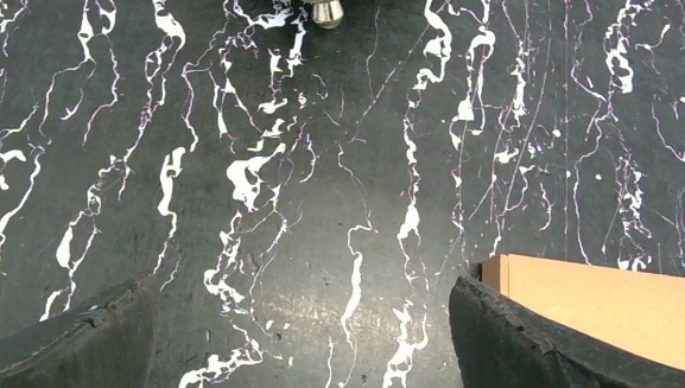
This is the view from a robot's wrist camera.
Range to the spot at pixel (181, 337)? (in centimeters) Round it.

~33cm

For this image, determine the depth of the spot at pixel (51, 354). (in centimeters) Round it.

~8cm

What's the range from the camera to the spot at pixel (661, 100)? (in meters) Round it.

~0.47m

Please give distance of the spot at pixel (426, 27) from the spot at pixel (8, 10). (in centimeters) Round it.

~33cm

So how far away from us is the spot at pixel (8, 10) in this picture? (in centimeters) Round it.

~38cm

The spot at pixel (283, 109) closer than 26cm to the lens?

no

